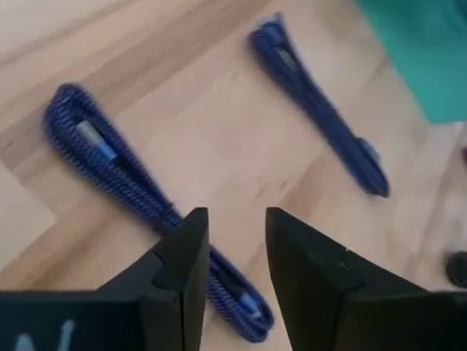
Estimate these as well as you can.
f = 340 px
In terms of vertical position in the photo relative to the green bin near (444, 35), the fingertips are further down.
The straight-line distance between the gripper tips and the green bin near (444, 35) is 12 inches.
